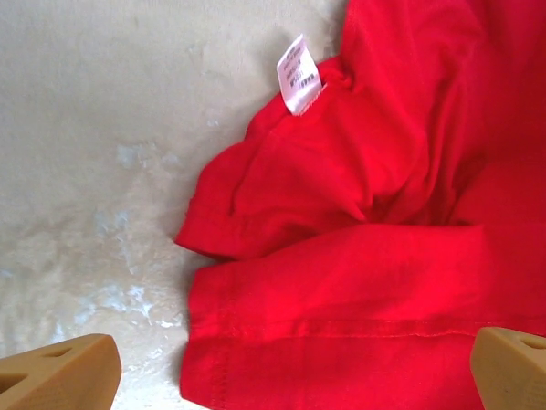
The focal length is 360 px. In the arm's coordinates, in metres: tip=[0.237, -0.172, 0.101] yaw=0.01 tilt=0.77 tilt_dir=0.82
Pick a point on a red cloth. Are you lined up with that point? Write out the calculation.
Red cloth: pixel (404, 247)
Going straight down, the gripper lands at: (190, 301)
Gap right in the picture ≈ 0.106 m
Gap up in the picture ≈ 0.025 m
Picture right, in the arm's axes = (cos(yaw), sin(yaw)) = (cos(0.01), sin(0.01)) = (1.000, 0.010)
Picture up, in the arm's axes = (-sin(yaw), cos(yaw)) = (-0.010, 1.000)
Move = gap right * picture right + gap up * picture up = 0.106 * (1.000, 0.010) + 0.025 * (-0.010, 1.000) = (0.106, 0.026) m
New position = tip + move = (0.237, -0.172) + (0.106, 0.026) = (0.343, -0.146) m
Distance to move = sqrt(0.106^2 + 0.026^2) = 0.109 m
Lined up (within 0.02 m)? 0.109 >= 0.02, so no
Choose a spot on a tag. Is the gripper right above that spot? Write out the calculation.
Tag: pixel (299, 78)
Going straight down, the gripper lands at: (190, 301)
Gap right in the picture ≈ 0.053 m
Gap up in the picture ≈ 0.116 m
Picture right, in the arm's axes = (cos(yaw), sin(yaw)) = (cos(0.01), sin(0.01)) = (1.000, 0.010)
Picture up, in the arm's axes = (-sin(yaw), cos(yaw)) = (-0.010, 1.000)
Move = gap right * picture right + gap up * picture up = 0.053 * (1.000, 0.010) + 0.116 * (-0.010, 1.000) = (0.052, 0.117) m
New position = tip + move = (0.237, -0.172) + (0.052, 0.117) = (0.289, -0.055) m
Distance to move = sqrt(0.052^2 + 0.117^2) = 0.128 m
Lined up (within 0.02 m)? 0.128 >= 0.02, so no
